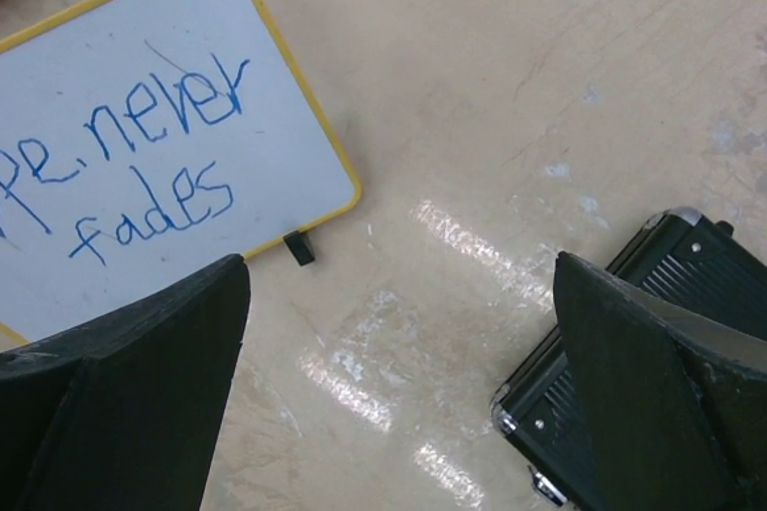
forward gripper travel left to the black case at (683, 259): 4.4 in
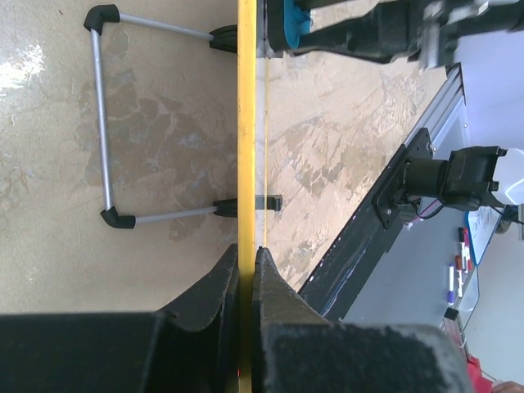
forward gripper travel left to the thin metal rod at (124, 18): 6.7 in
